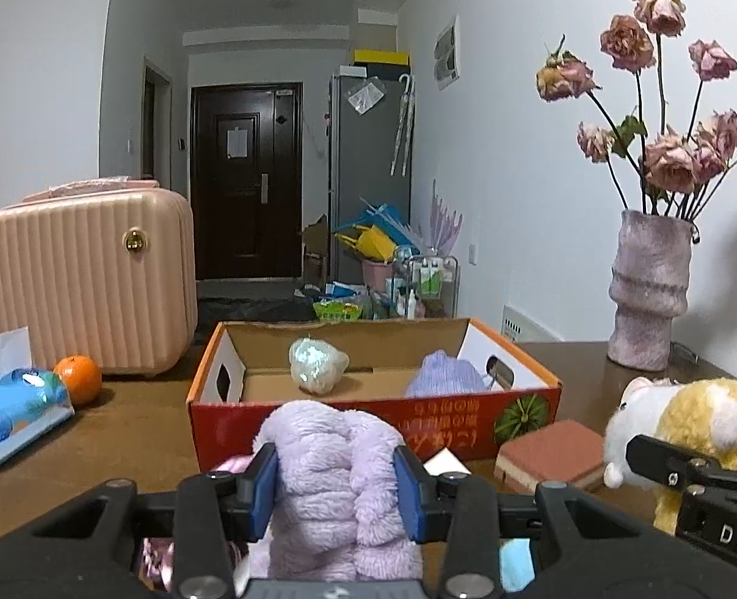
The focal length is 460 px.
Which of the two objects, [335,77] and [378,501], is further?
[335,77]

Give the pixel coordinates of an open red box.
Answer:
[300, 390]

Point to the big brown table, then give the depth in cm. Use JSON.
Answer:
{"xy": [138, 424], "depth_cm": 42.3}

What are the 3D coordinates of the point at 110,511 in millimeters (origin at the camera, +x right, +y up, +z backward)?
(-51, -41, -73)

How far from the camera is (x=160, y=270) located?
0.496 m

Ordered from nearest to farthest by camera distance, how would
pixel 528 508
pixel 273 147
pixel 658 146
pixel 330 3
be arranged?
1. pixel 528 508
2. pixel 658 146
3. pixel 330 3
4. pixel 273 147

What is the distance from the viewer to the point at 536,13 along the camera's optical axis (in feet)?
4.125

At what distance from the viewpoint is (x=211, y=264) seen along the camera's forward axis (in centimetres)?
475.4

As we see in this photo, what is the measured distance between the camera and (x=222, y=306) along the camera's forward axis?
1351 mm

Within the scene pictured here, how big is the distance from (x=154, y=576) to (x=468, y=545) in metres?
0.233

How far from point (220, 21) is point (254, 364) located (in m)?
4.419

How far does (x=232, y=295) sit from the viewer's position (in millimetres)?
4311

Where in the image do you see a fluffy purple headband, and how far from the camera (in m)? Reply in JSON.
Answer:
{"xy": [334, 485], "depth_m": 0.133}

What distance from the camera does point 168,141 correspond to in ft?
12.164

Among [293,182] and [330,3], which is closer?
[330,3]

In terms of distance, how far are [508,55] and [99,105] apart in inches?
88.92

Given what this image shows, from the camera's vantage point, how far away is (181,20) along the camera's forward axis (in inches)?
139.47

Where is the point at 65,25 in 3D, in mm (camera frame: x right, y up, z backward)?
(-1849, 1807, -2031)

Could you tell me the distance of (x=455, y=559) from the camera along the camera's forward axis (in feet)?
0.216

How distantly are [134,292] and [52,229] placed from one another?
135 mm
